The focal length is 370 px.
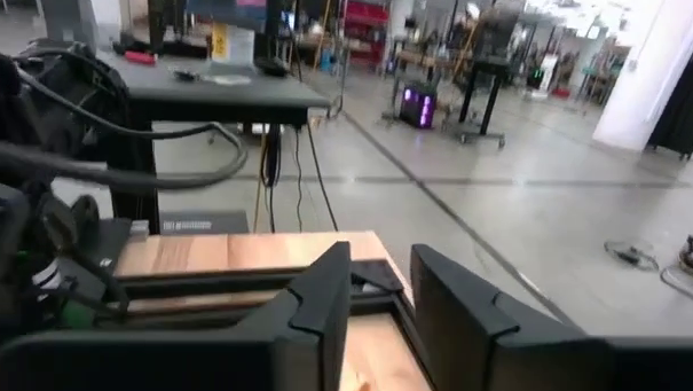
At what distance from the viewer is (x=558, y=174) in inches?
146.04

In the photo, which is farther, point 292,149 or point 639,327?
point 292,149

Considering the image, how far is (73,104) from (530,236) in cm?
262.8

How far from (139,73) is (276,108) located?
10.58 inches

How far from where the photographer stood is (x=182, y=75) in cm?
73.4

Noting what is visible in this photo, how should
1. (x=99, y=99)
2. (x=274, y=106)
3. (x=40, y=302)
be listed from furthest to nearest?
(x=274, y=106) → (x=99, y=99) → (x=40, y=302)

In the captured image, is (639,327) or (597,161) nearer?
(639,327)

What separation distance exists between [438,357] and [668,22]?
5973mm

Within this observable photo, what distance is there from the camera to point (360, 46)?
547.7 centimetres

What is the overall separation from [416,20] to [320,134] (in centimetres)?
262.7

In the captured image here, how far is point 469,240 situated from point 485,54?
8.090 ft

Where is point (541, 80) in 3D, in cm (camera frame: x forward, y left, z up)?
(563.2, -297.3, 175.0)

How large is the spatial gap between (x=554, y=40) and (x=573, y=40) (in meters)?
0.252

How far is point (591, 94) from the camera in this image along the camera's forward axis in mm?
5524

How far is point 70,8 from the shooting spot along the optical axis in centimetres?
330.0

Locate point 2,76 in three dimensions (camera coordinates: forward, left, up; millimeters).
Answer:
(248, 230, 80)

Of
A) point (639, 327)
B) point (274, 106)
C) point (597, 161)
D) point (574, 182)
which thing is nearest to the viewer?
point (274, 106)

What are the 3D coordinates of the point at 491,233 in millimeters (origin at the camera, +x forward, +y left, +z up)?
(2454, -961, -249)

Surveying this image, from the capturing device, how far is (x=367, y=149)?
11.815ft

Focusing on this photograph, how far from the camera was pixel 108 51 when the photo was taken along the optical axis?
86.4 centimetres

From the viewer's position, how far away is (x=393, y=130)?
171.59 inches

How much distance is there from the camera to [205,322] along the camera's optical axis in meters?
0.377

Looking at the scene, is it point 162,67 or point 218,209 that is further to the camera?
point 218,209
